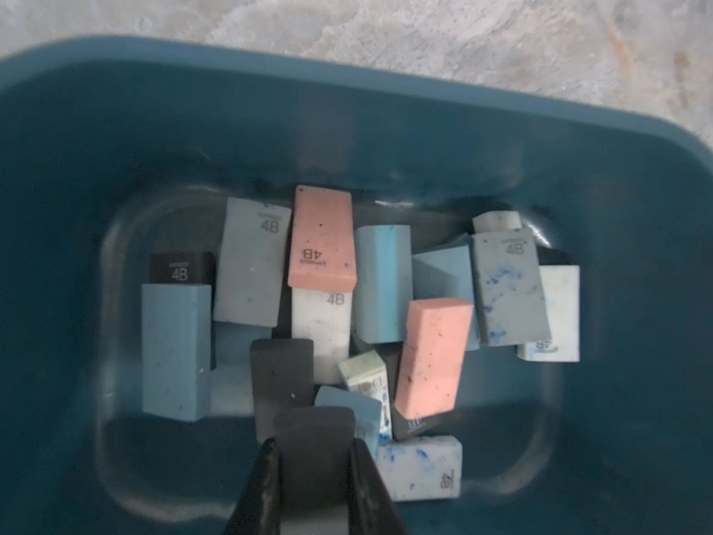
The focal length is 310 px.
The length of the blue eraser at (177, 305) is about forty-five millimetres.
The estimated width of the blue eraser at (177, 305) is twenty-four millimetres.
Between the pink eraser at (438, 318) and the dark teal plastic storage box at (91, 147), the greater distance from the camera belongs to the pink eraser.
The blue eraser at (177, 305) sits one hundred seven millimetres from the camera.
